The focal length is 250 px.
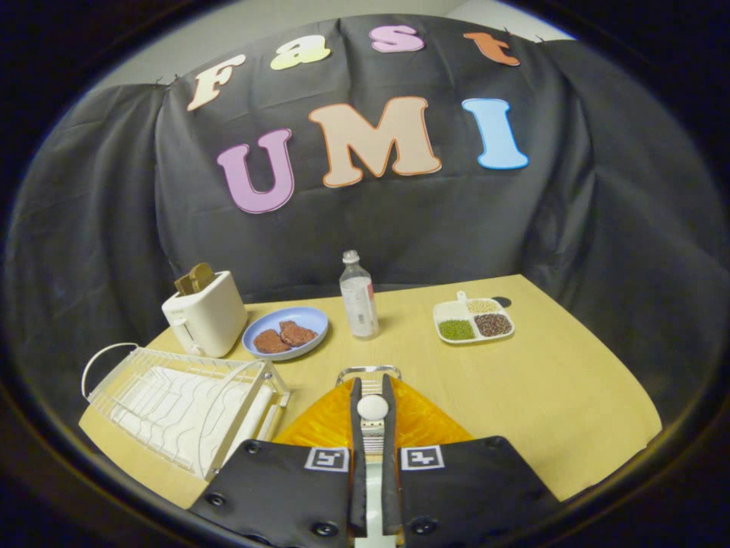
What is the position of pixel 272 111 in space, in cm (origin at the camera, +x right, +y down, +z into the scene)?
(-30.3, -60.6, 59.7)

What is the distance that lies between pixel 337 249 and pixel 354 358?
16.46 inches

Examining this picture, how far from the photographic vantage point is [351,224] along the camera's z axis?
0.718 metres

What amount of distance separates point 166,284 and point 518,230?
135.9 centimetres

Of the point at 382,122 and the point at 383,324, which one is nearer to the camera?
the point at 383,324

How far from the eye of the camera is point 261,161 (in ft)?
2.188

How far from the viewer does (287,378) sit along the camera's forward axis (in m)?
0.403

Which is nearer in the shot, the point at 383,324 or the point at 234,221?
the point at 383,324

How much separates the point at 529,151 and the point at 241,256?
102.8 centimetres

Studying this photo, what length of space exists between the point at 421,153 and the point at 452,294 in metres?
0.454

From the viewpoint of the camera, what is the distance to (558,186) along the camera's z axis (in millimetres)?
567

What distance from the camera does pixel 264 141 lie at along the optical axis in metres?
0.639

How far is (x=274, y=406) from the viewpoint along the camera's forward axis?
0.311 m

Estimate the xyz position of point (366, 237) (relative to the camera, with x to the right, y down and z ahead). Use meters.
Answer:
(0.003, -0.125, 0.727)

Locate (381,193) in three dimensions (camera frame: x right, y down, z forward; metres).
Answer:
(0.045, -0.262, 0.673)

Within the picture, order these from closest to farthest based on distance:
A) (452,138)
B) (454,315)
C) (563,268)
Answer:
(454,315), (452,138), (563,268)

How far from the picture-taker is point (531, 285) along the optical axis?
55.2cm

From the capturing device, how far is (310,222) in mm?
728

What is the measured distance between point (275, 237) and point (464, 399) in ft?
2.347

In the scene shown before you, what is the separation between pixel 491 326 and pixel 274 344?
43.7 centimetres

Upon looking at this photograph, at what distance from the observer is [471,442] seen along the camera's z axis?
6.3 cm

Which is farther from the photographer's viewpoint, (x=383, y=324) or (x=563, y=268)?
(x=563, y=268)

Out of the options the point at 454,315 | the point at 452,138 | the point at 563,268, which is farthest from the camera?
the point at 563,268
